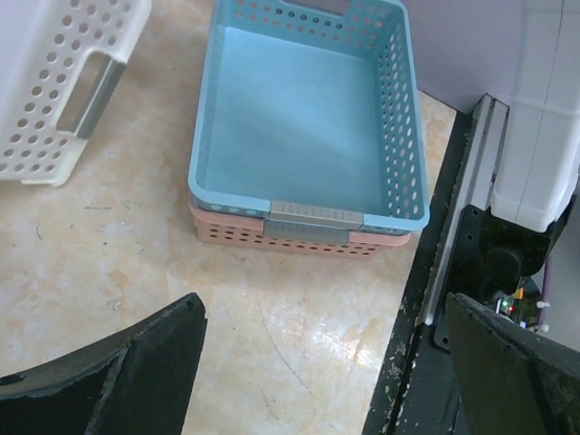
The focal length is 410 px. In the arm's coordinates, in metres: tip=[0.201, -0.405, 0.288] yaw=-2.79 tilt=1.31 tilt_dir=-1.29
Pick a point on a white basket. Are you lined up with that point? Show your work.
White basket: at (39, 44)
Where the gripper would land, going straight down: (258, 389)
Offset right in the picture ≈ -0.193 m
Offset up in the picture ≈ 0.221 m
Picture right, in the arm's axes = (cos(yaw), sin(yaw)) = (cos(-2.79), sin(-2.79)) = (-0.939, -0.344)
Picture up, in the arm's axes = (-sin(yaw), cos(yaw)) = (0.344, -0.939)
Move = offset right * picture right + offset up * picture up = -0.193 * (-0.939, -0.344) + 0.221 * (0.344, -0.939) = (0.257, -0.141) m
Goal = tip + move = (0.201, -0.405) + (0.257, -0.141) = (0.458, -0.546) m
Length of the move = sqrt(0.257^2 + (-0.141)^2) = 0.293 m
Lined up (within 0.02 m)? 0.293 >= 0.02, so no
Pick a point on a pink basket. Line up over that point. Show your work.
Pink basket: at (216, 227)
Where the gripper would land, going straight down: (258, 389)
Offset right in the picture ≈ -0.054 m
Offset up in the picture ≈ 0.135 m
Picture right, in the arm's axes = (cos(yaw), sin(yaw)) = (cos(-2.79), sin(-2.79)) = (-0.939, -0.344)
Picture up, in the arm's axes = (-sin(yaw), cos(yaw)) = (0.344, -0.939)
Move = offset right * picture right + offset up * picture up = -0.054 * (-0.939, -0.344) + 0.135 * (0.344, -0.939) = (0.097, -0.108) m
Goal = tip + move = (0.201, -0.405) + (0.097, -0.108) = (0.298, -0.513) m
Length of the move = sqrt(0.097^2 + (-0.108)^2) = 0.145 m
Lined up already (within 0.02 m)? 0.145 >= 0.02, so no
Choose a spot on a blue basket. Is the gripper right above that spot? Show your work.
Blue basket: at (309, 125)
Where the gripper would land, going straight down: (258, 389)
Offset right in the picture ≈ 0.035 m
Offset up in the picture ≈ 0.293 m
Picture right, in the arm's axes = (cos(yaw), sin(yaw)) = (cos(-2.79), sin(-2.79)) = (-0.939, -0.344)
Picture up, in the arm's axes = (-sin(yaw), cos(yaw)) = (0.344, -0.939)
Move = offset right * picture right + offset up * picture up = 0.035 * (-0.939, -0.344) + 0.293 * (0.344, -0.939) = (0.068, -0.287) m
Goal = tip + move = (0.201, -0.405) + (0.068, -0.287) = (0.269, -0.692) m
Length of the move = sqrt(0.068^2 + (-0.287)^2) = 0.295 m
Lined up (within 0.02 m)? 0.295 >= 0.02, so no
